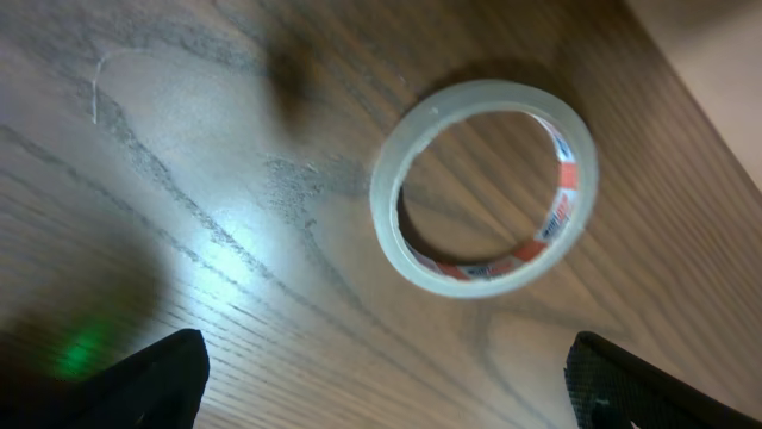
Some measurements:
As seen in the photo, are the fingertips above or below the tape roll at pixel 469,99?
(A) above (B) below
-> B
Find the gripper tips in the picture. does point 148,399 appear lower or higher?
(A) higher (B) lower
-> B
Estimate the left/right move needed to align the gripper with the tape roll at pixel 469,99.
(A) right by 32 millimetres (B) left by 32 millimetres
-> A
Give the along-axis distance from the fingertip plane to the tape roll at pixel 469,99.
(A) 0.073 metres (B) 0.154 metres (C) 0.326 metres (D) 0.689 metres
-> A
